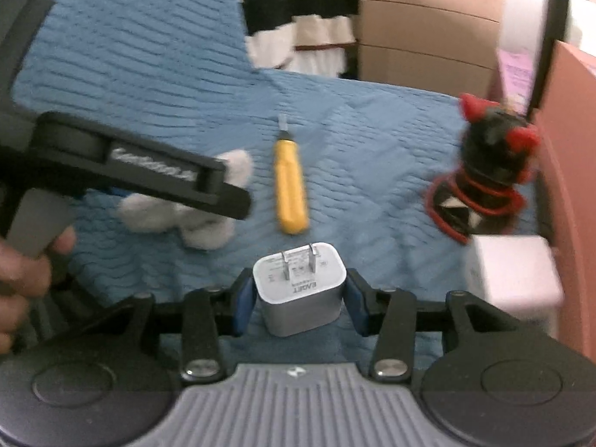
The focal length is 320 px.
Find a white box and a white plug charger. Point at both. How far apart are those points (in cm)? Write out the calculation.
White box: pixel (512, 273), depth ≈ 15.4 cm
White plug charger: pixel (299, 288), depth ≈ 11.7 cm
Gap in the image plane ≈ 12.5 cm
Depth gap = 15.4 - 11.7 = 3.7 cm
Total distance = √(gap in the image plane² + depth gap²) = √(12.5² + 3.7²) = 13.0 cm
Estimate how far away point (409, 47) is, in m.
0.81
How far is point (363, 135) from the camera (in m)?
0.31
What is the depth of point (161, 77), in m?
0.31
